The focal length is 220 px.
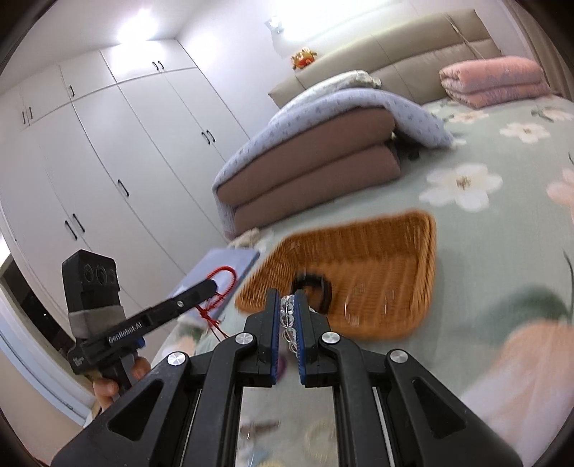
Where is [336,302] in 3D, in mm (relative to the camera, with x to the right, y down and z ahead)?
(70, 87, 293)

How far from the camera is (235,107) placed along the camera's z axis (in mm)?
1841

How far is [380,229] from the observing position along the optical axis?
309 millimetres

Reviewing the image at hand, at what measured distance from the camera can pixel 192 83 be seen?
155.3 cm

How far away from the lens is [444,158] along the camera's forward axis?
1.466 feet

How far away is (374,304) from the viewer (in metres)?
0.25

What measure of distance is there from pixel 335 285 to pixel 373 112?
0.44 m

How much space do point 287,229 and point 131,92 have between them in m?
1.66

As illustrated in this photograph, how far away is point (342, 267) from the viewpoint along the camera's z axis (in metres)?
0.35

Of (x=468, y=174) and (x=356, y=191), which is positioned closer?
(x=468, y=174)

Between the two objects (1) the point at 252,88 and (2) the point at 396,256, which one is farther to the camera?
(1) the point at 252,88

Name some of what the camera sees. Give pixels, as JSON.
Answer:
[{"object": "clear crystal bead bracelet", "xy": [289, 316]}, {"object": "flat lavender box", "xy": [230, 264]}]

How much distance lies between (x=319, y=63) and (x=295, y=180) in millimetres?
1251

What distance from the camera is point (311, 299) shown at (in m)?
0.29

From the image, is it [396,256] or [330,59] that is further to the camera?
[330,59]

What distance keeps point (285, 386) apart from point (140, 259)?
3.853 ft

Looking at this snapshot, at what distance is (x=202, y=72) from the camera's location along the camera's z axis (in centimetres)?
165.9

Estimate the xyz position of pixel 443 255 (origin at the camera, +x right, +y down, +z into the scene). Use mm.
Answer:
(222, 22, 253)
